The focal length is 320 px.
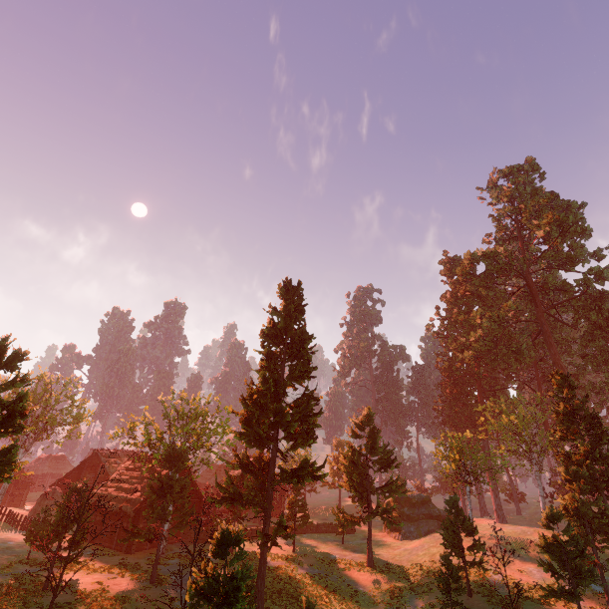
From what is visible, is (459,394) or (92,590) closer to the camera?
(92,590)

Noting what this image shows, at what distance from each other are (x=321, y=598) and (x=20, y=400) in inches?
971

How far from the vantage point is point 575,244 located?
152 ft

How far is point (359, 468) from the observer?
32.1 meters

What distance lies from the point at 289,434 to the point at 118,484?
21.7 metres

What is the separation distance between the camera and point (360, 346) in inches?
3060

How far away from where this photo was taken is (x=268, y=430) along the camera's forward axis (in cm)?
2609

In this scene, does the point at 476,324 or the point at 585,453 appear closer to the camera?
the point at 585,453

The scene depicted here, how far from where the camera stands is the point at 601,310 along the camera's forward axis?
41691 mm

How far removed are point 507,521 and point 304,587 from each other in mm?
34796

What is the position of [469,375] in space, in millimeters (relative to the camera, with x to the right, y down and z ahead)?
(26866, 11598, 51375)

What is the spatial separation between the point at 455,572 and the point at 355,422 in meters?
15.3

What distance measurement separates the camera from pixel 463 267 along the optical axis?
49911 millimetres

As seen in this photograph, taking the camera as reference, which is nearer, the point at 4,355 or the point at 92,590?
the point at 4,355

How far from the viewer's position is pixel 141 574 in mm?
23448

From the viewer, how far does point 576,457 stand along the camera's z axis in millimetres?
24897

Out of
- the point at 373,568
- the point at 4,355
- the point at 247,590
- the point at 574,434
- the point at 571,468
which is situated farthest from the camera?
the point at 373,568

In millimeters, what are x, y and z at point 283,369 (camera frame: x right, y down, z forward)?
(-1756, 5562, 27023)

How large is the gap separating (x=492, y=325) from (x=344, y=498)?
49.0m

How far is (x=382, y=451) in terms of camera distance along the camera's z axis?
31.5m

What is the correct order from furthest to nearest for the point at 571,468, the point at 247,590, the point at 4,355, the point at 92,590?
the point at 571,468 → the point at 92,590 → the point at 247,590 → the point at 4,355

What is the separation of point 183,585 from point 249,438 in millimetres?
11460

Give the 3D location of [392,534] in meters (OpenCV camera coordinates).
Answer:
(10.89, 28.61, 39.12)
